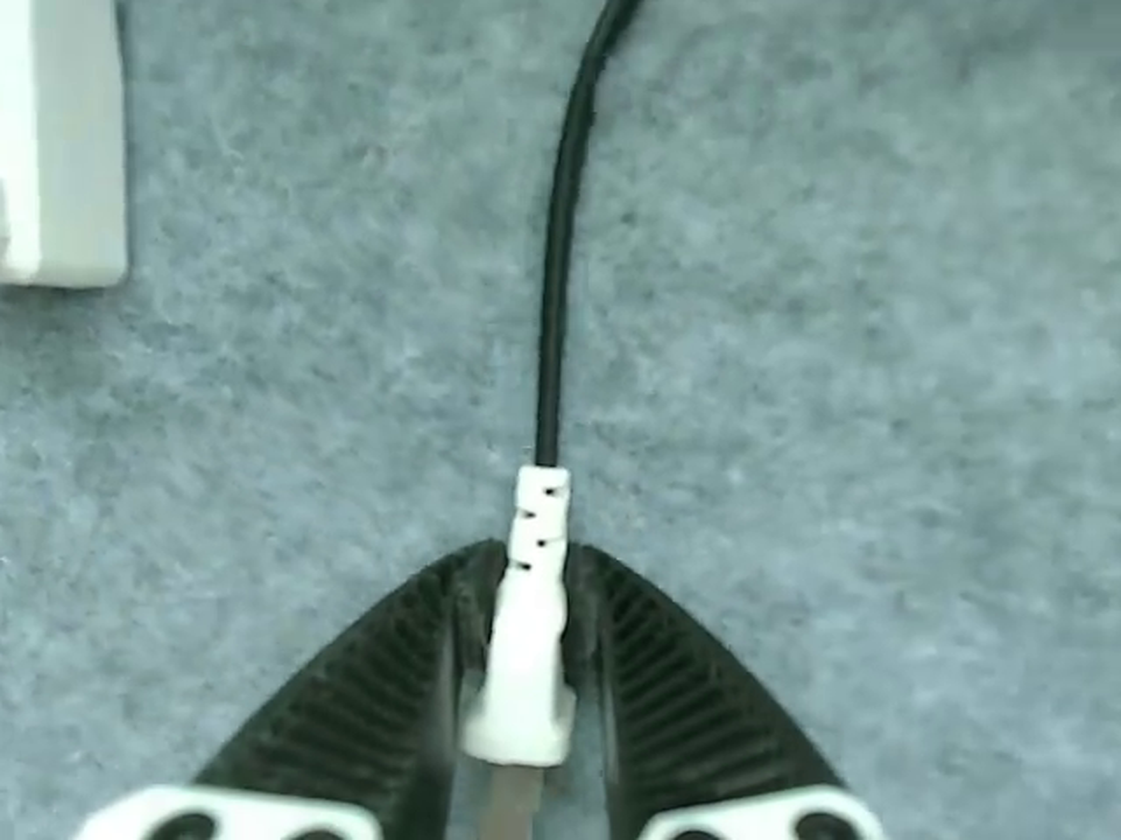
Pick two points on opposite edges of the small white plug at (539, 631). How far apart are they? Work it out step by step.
True size ≈ 3.8 cm
Edge pixels: (511, 763), (570, 488)
Size in the image = √((570 − 511)² + (763 − 488)²) = 281 px
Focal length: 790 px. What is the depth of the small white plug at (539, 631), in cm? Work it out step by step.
Depth = focal length × true size / size in the image = 790 × 3.8 / 281 = 10.7 cm
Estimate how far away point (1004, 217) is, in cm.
9.5
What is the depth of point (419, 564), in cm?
11.8
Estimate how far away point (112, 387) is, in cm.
12.5
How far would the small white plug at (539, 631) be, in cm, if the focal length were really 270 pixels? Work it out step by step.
Depth = focal length × true size / size in the image = 270 × 3.8 / 281 = 3.7 cm
